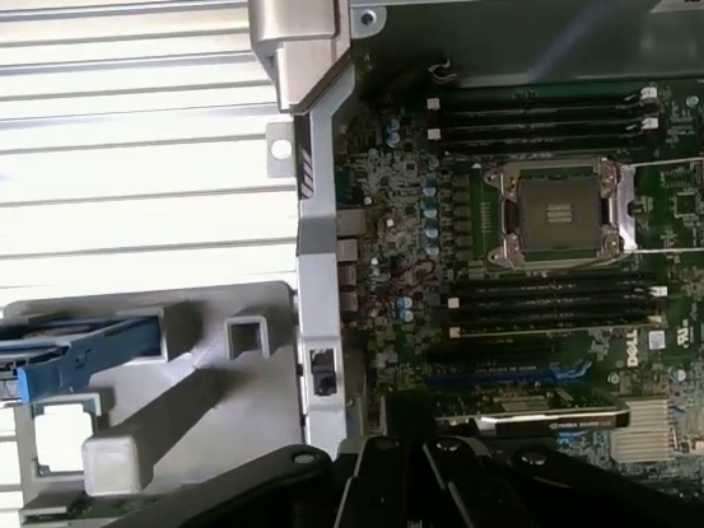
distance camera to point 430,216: 13.6 inches
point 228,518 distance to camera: 3.6 inches
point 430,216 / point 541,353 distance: 5.0 inches
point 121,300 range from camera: 15.2 inches
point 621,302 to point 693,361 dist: 2.8 inches
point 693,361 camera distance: 13.7 inches
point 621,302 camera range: 13.6 inches
